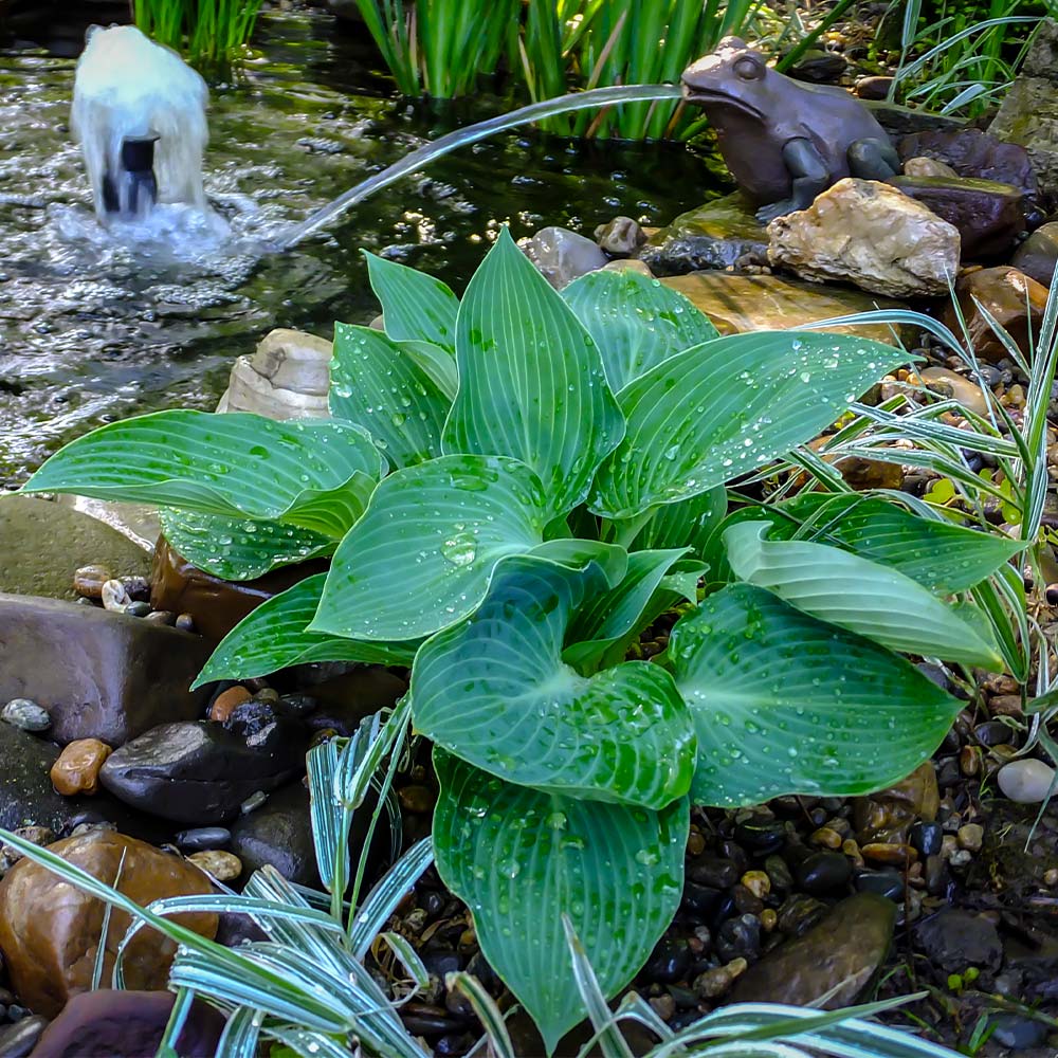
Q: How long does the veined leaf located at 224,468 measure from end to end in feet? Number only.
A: 0.8
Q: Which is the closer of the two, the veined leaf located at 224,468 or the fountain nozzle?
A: veined leaf
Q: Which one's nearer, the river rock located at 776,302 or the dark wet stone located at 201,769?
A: dark wet stone
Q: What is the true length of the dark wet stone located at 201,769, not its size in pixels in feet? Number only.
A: 0.5
